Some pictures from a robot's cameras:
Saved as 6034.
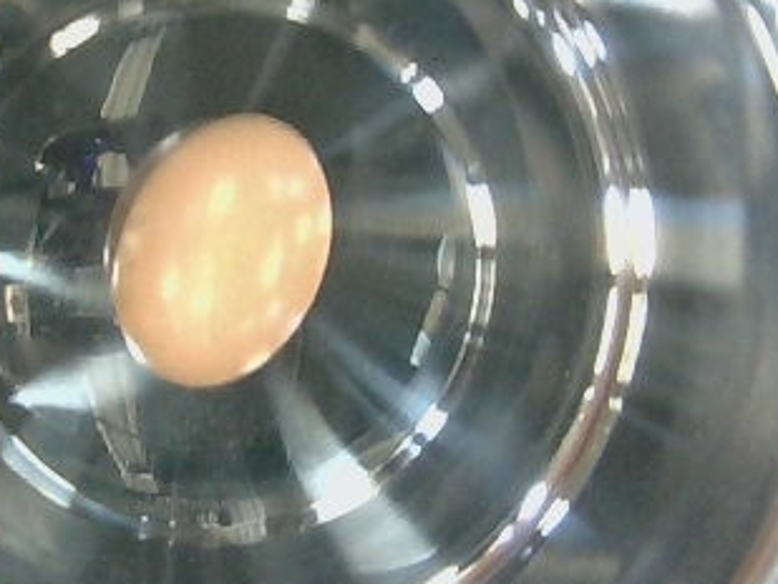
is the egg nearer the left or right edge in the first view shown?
left

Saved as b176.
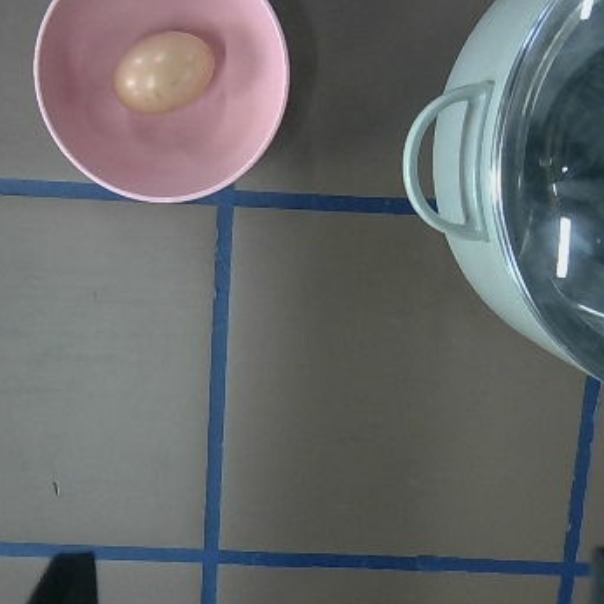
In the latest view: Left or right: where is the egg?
left

